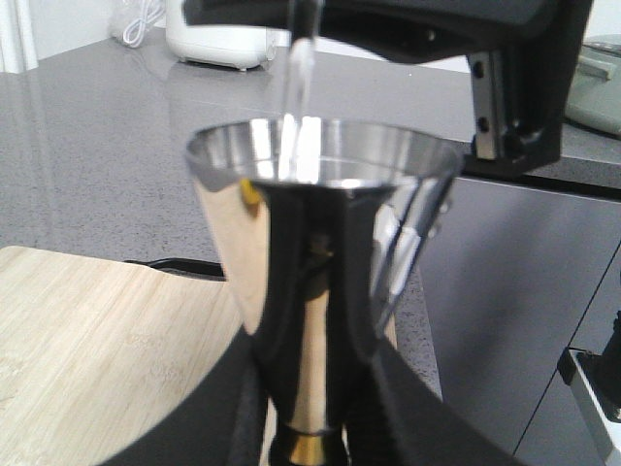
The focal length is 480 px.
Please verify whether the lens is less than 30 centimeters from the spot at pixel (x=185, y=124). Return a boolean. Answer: false
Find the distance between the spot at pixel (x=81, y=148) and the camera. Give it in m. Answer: approx. 0.547 meters
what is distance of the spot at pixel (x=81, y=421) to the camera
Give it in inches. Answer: approx. 9.0 inches
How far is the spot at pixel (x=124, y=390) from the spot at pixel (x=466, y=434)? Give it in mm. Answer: approx. 225 millimeters
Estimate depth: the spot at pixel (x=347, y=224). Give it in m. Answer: approx. 0.065 meters
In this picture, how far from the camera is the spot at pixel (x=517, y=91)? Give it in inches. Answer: approx. 5.0 inches
